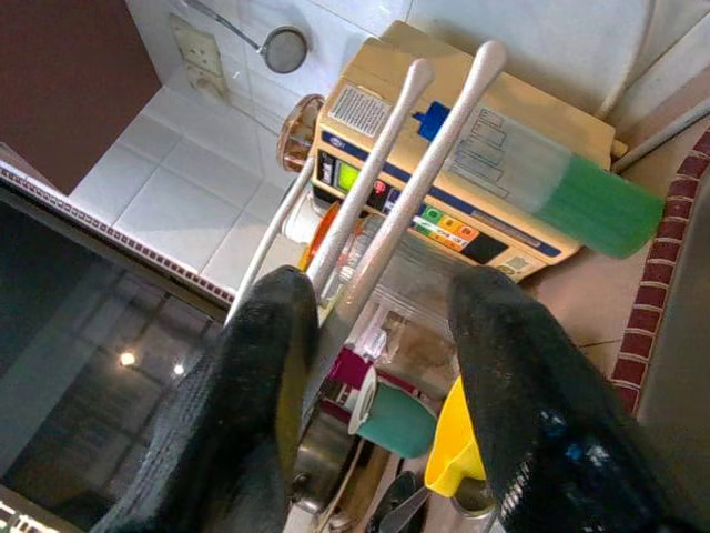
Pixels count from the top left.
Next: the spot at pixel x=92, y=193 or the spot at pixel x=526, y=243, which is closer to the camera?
spot at pixel x=526, y=243
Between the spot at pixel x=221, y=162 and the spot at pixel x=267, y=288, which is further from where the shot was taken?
spot at pixel x=221, y=162
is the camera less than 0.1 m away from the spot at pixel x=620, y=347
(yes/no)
No
